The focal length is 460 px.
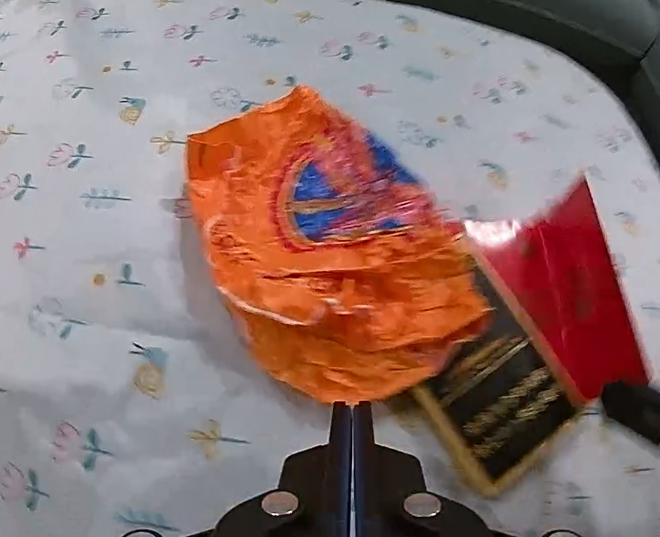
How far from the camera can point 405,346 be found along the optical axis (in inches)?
6.31

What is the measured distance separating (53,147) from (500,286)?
0.229 metres

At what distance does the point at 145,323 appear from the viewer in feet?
0.556

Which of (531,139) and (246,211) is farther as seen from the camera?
(531,139)

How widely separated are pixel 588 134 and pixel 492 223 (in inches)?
5.71

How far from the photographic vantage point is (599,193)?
9.93 inches

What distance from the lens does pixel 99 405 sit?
0.497 feet

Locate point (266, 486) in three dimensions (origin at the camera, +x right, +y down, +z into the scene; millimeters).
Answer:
(-24, 78, 150)

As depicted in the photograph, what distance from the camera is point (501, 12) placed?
0.657 m

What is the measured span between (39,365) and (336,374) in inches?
4.72

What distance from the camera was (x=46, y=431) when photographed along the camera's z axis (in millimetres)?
142

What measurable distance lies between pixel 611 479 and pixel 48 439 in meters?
0.248

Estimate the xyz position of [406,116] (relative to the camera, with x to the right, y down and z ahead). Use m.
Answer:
(0.043, -0.087, 0.247)

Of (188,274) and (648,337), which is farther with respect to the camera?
(648,337)

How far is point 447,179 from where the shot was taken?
23.0cm

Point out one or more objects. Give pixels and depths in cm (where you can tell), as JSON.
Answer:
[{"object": "red packet", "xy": [564, 289]}, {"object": "crumpled orange wrapper", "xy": [337, 275], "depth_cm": 16.5}]

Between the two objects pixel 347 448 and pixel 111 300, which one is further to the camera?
pixel 111 300

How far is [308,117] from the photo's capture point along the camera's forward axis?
0.193 meters
